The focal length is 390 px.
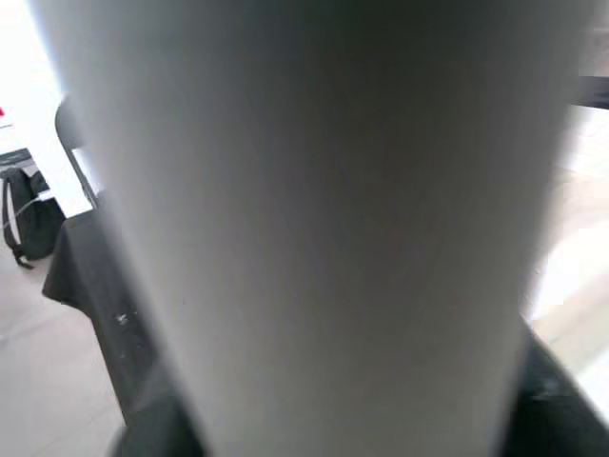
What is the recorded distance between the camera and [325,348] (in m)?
0.08

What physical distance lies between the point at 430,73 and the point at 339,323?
0.05m

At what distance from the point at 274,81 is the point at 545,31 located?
50mm

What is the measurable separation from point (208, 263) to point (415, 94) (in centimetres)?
5.1

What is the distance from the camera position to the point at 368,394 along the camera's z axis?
8.8cm

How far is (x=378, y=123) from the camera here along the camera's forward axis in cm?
6.9

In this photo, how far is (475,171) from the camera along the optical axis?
7.4 centimetres

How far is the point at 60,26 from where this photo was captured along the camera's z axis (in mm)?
107

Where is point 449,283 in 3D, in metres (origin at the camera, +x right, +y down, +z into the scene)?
(0.030, 0.013, 0.080)

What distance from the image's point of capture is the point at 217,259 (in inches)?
3.07

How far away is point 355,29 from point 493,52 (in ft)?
0.08

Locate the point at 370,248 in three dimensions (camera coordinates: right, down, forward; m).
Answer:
(0.013, 0.005, 0.076)

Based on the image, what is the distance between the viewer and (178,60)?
6.9cm

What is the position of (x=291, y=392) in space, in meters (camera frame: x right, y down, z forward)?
(-0.003, 0.038, 0.087)

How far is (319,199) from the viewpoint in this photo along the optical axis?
7.3 cm

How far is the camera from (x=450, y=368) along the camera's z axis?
88 millimetres

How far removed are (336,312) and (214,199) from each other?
1.34 inches

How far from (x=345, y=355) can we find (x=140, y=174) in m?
0.06
